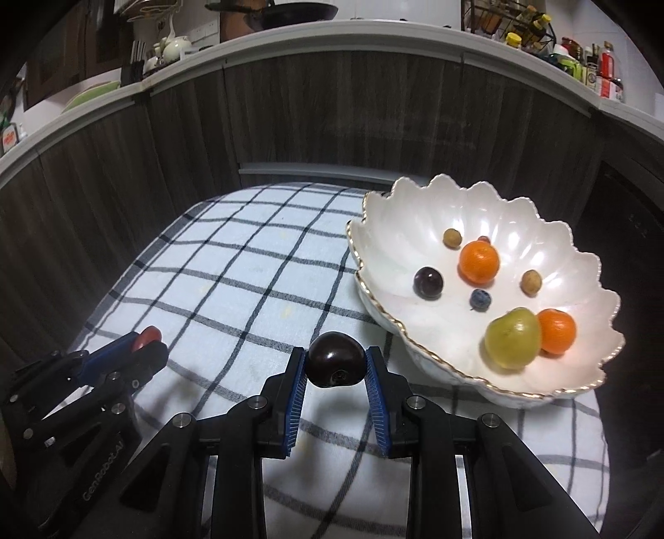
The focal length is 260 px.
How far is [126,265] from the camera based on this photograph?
693mm

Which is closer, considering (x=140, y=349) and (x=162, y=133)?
(x=140, y=349)

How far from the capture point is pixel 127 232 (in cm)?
66.5

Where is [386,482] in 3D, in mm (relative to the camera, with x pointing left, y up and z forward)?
(-33, -127, 126)

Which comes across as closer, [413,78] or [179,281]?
[179,281]

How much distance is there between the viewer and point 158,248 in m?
0.293

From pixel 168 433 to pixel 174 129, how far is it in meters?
0.931

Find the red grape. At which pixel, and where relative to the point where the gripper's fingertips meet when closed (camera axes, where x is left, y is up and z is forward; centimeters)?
[147, 335], offset (12.2, 0.5, 0.0)

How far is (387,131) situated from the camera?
51.2 centimetres

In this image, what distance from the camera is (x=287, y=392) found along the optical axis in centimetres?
8.5

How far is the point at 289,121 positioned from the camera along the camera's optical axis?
550 mm

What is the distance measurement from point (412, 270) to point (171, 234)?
0.329m

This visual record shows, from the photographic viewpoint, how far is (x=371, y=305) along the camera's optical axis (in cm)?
15.9

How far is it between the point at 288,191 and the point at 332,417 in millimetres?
349

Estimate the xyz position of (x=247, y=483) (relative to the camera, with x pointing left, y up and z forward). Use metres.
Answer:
(0.021, -0.047, 0.045)

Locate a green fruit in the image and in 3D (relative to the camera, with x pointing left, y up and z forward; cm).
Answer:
[513,338], at (-12.6, -3.7, 14.7)

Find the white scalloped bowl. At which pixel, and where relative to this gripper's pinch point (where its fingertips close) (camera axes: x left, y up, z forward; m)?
(419,215), offset (-0.099, 0.120, 0.156)

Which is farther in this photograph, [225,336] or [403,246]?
[403,246]

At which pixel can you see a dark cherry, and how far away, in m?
(334, 359), 0.107 m

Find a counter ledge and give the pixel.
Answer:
[332, 28]

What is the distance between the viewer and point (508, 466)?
46mm

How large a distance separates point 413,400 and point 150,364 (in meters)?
0.136

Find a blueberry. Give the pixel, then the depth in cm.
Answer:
(480, 299), 20.8 cm
